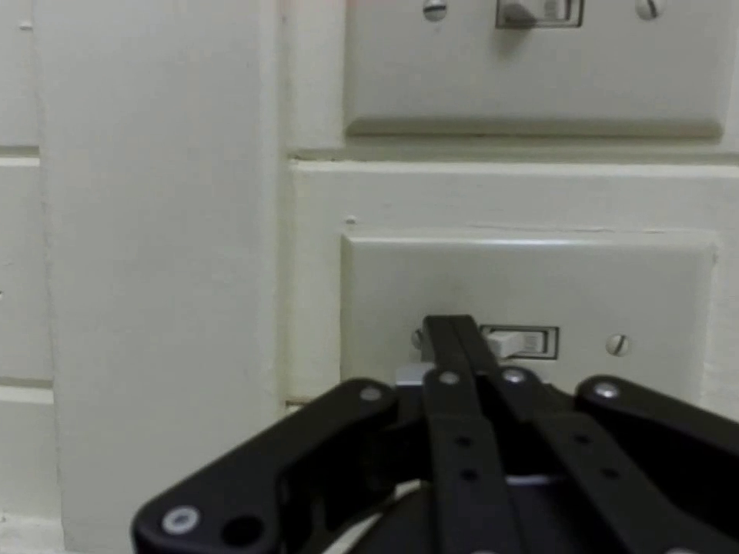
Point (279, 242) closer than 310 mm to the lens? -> Yes.
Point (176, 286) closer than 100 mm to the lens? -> No.
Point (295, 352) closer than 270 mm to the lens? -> Yes.
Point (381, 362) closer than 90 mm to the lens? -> No.
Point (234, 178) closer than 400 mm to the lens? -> Yes.
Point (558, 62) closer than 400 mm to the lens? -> Yes.
